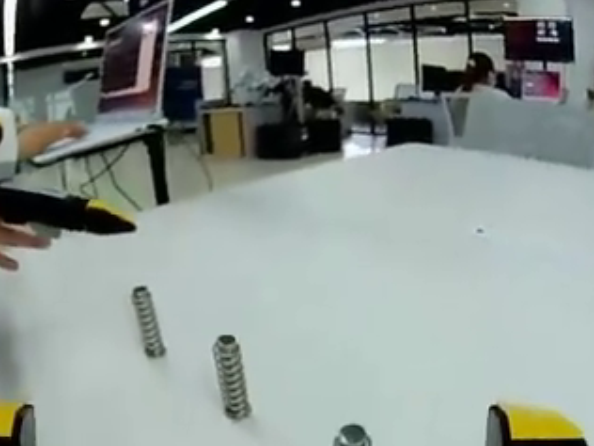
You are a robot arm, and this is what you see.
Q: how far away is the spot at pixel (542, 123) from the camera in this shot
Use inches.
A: 39.2 in.
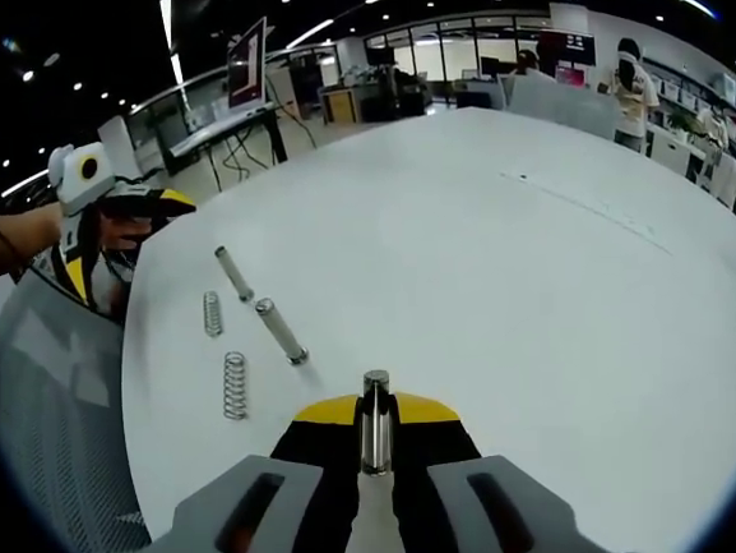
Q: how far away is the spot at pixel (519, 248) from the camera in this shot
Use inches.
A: 9.0 in.
